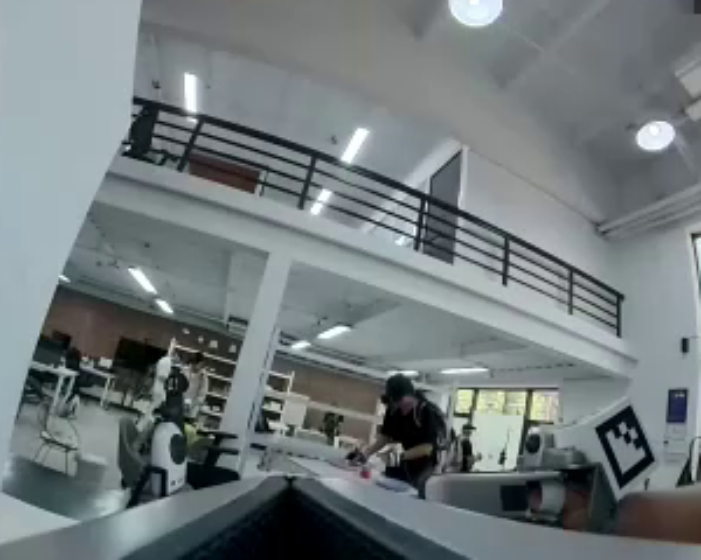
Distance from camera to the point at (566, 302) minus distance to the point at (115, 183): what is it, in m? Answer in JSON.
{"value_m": 2.04}
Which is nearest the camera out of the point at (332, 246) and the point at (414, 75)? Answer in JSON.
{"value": "point at (332, 246)"}
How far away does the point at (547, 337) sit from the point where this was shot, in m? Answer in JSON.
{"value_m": 4.18}
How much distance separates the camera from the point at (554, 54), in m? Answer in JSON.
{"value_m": 3.84}
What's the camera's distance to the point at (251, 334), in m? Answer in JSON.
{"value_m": 2.75}
